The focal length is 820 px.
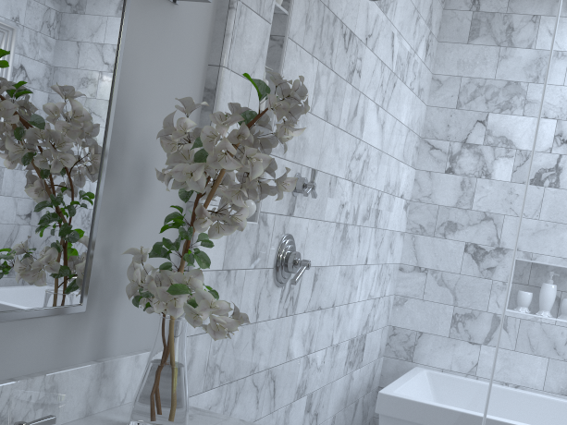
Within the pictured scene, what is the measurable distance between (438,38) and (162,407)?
5.85 meters

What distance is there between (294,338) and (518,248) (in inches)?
76.7

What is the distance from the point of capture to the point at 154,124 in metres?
1.75

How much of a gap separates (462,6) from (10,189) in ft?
20.3

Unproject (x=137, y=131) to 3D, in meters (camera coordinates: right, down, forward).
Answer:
(-0.30, -0.17, 1.69)

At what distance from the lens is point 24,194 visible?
1338mm

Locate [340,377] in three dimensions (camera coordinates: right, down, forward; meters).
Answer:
(0.37, 1.08, 5.30)

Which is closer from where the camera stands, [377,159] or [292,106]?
[292,106]

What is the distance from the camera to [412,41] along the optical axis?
256 inches

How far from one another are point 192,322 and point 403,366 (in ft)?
15.1

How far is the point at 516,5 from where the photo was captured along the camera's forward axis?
22.2 feet

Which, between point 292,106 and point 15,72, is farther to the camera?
point 292,106

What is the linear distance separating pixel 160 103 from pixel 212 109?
198 millimetres

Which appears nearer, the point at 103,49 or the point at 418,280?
the point at 103,49

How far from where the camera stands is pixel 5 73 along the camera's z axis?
4.12 ft

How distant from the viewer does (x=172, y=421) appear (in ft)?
5.13

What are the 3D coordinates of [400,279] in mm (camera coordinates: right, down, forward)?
(874, 505, 6160)

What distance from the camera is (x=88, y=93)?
1.47m

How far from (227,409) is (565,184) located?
10.1 feet

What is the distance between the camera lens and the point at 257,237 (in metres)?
5.00

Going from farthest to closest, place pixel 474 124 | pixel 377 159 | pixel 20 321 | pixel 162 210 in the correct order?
pixel 474 124 > pixel 377 159 > pixel 162 210 > pixel 20 321

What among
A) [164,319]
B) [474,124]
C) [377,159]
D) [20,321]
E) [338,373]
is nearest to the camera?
[20,321]

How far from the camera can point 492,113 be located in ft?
21.2
